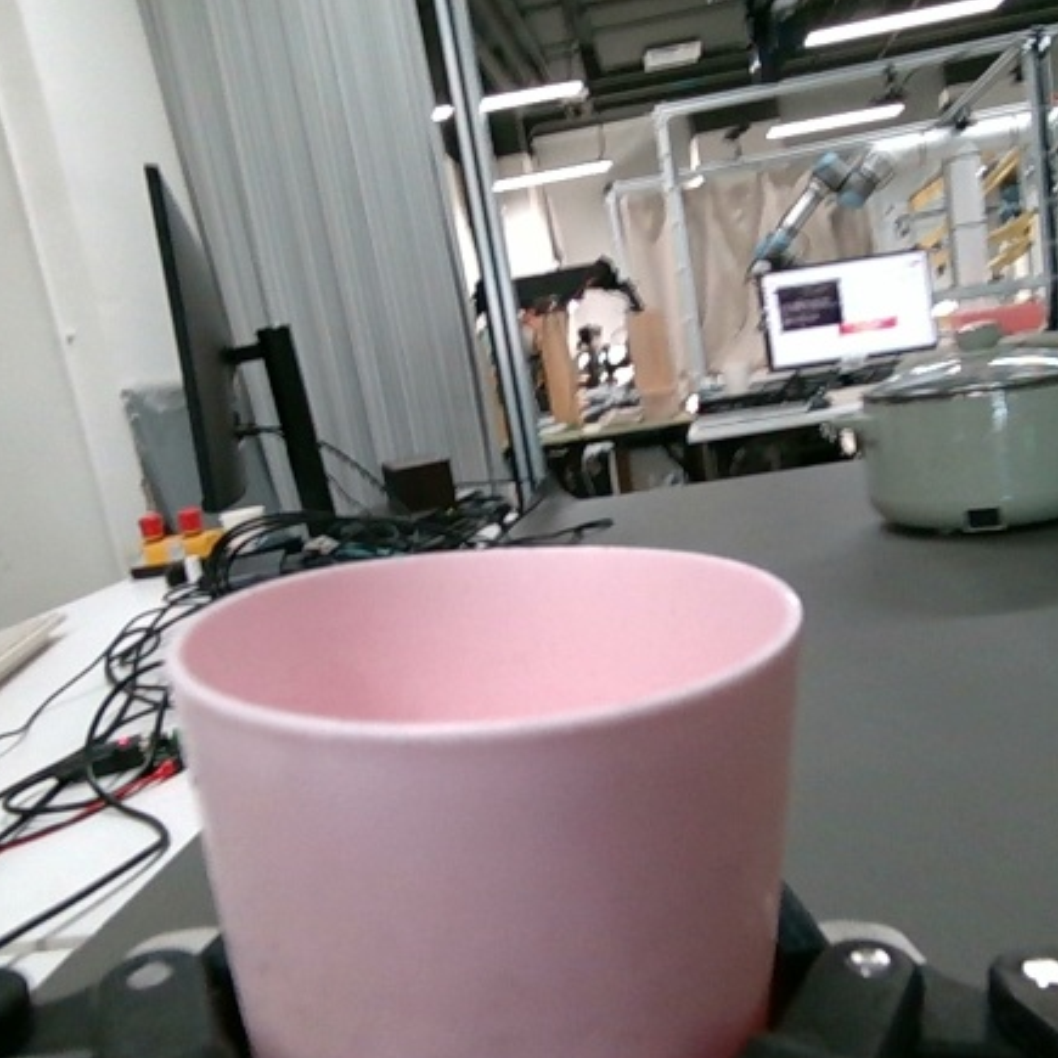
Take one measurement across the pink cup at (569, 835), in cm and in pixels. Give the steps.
Real size ~ 6.3 cm
Endpoints: (205, 835), (784, 835)
Size in pixels = 784 - 205 = 579 px
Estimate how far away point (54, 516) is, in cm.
231.9
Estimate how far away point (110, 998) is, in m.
0.11
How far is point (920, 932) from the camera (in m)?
0.34
